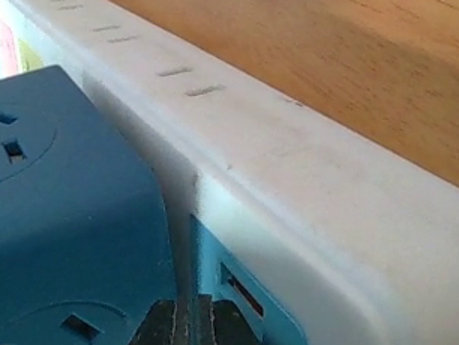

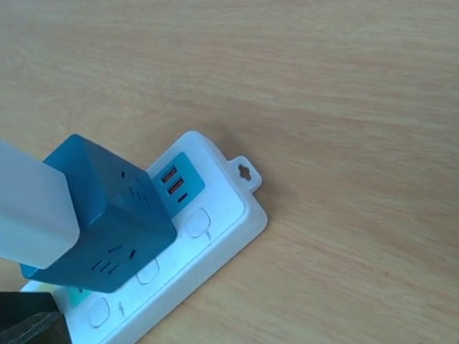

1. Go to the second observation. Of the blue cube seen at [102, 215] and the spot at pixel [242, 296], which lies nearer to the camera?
That would be the blue cube seen at [102, 215].
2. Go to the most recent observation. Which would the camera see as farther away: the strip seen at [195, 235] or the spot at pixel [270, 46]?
Looks like the spot at pixel [270, 46].
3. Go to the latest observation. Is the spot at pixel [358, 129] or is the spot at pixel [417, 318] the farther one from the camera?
The spot at pixel [358, 129] is the farther one.
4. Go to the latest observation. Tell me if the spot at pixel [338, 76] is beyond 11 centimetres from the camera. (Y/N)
Y.
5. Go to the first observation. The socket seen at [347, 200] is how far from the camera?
8.2 centimetres or so.
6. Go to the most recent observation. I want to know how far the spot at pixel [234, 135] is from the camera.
The camera is 29.8 centimetres from the spot at pixel [234, 135].
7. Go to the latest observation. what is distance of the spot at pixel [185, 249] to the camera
24.6 centimetres or so.
